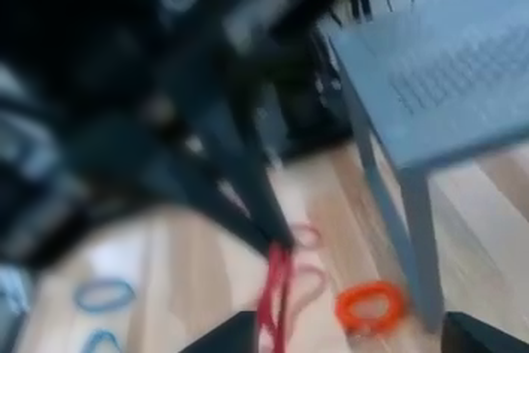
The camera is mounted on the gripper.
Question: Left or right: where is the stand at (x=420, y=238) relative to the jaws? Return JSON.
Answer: {"estimate": "right"}

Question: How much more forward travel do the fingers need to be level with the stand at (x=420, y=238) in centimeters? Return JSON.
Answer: {"estimate_cm": 17.9}

